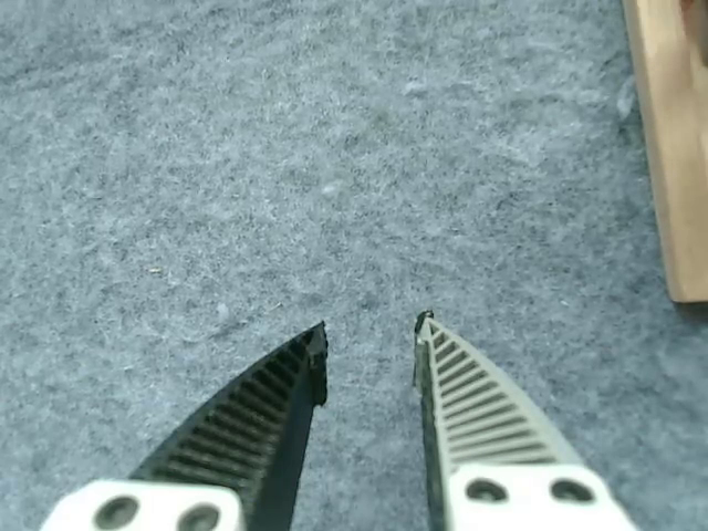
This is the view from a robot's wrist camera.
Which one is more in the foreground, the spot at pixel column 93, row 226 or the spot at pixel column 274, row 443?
The spot at pixel column 274, row 443.
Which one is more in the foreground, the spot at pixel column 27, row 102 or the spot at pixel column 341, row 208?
The spot at pixel column 341, row 208.
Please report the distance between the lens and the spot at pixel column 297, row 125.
Roughly 154 mm.
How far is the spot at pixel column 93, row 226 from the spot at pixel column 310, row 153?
Roughly 78 mm.
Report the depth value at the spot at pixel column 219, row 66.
Roughly 160 mm.
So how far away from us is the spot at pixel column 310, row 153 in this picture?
Roughly 152 mm.
